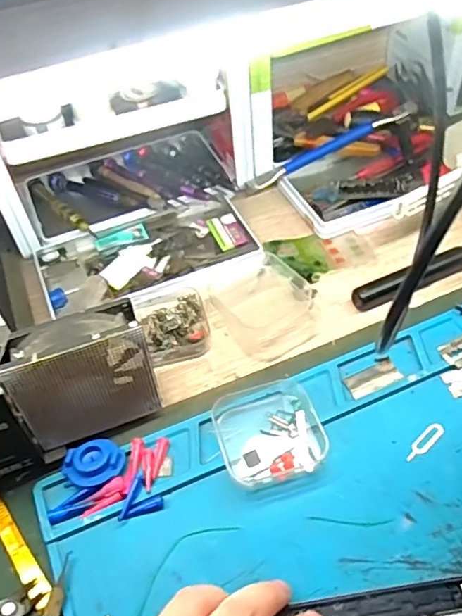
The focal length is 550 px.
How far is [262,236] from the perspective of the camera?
0.484 m

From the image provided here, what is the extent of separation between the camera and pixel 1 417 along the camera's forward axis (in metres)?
0.295

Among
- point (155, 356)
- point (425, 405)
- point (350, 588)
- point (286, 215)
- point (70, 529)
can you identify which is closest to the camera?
point (350, 588)

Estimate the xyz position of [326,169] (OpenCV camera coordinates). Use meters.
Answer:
(0.091, -0.131, 0.541)

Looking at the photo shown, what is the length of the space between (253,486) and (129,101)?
31.7 centimetres

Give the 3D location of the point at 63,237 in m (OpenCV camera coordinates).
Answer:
(-0.146, -0.061, 0.489)

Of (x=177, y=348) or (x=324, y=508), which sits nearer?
(x=324, y=508)

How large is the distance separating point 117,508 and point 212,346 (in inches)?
5.46

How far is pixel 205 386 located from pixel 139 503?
95mm

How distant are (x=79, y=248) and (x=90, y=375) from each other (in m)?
0.208

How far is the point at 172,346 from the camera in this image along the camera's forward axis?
396mm

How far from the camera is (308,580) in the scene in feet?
0.935

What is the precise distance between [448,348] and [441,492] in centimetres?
10.6

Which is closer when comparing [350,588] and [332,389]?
[350,588]

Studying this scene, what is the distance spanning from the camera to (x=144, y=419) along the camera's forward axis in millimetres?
360

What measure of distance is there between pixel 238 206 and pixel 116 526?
304mm

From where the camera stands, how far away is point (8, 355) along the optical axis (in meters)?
0.302

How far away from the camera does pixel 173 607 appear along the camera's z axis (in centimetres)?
22.7

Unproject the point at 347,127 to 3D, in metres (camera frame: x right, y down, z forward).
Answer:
(0.110, -0.169, 0.536)

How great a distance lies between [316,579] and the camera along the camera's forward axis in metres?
0.285

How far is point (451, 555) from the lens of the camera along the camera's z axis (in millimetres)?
289

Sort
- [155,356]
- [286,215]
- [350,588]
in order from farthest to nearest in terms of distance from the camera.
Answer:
[286,215]
[155,356]
[350,588]
